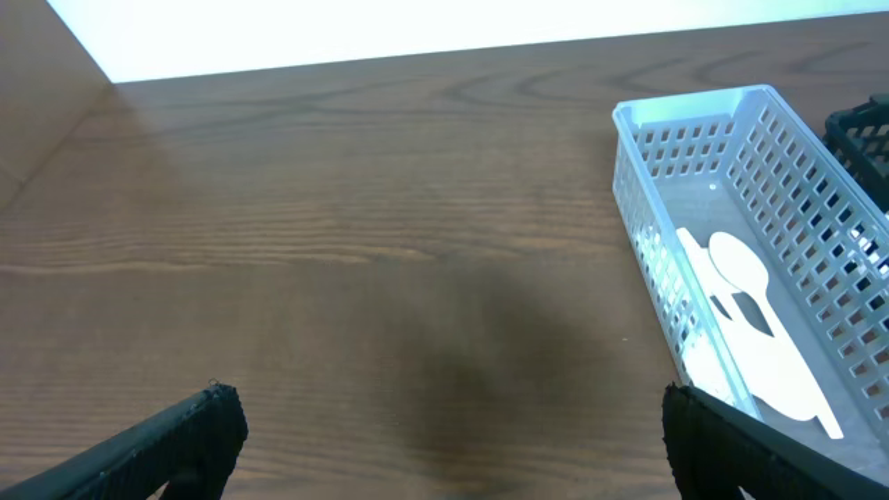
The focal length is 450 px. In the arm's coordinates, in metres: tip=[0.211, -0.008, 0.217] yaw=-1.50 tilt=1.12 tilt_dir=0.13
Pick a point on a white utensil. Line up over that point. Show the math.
White utensil: pixel (736, 261)
Going straight down, the gripper lands: below the picture
Gap right in the picture ≈ 0.213 m
Gap up in the picture ≈ 0.185 m
Picture right, in the arm's axes = (cos(yaw), sin(yaw)) = (cos(-1.50), sin(-1.50)) = (0.071, -0.997)
Picture up, in the arm's axes = (-sin(yaw), cos(yaw)) = (0.997, 0.071)
Move = gap right × picture right + gap up × picture up = 0.213 × (0.071, -0.997) + 0.185 × (0.997, 0.071) = (0.200, -0.199) m
Goal = tip + move = (0.211, -0.008) + (0.200, -0.199) = (0.411, -0.207) m
Length of the move = √(0.200² + (-0.199)²) = 0.282 m
Lined up to begin with (within 0.02 m)? 0.282 ≥ 0.02, so no
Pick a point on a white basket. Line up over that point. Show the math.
White basket: pixel (727, 167)
Going straight down, the gripper lands: below the picture
Gap right in the picture ≈ 0.233 m
Gap up in the picture ≈ 0.281 m
Picture right, in the arm's axes = (cos(yaw), sin(yaw)) = (cos(-1.50), sin(-1.50)) = (0.071, -0.997)
Picture up, in the arm's axes = (-sin(yaw), cos(yaw)) = (0.997, 0.071)
Move = gap right × picture right + gap up × picture up = 0.233 × (0.071, -0.997) + 0.281 × (0.997, 0.071) = (0.297, -0.212) m
Goal = tip + move = (0.211, -0.008) + (0.297, -0.212) = (0.508, -0.220) m
Length of the move = √(0.297² + (-0.212)²) = 0.365 m
Lined up to begin with (within 0.02 m)? 0.365 ≥ 0.02, so no
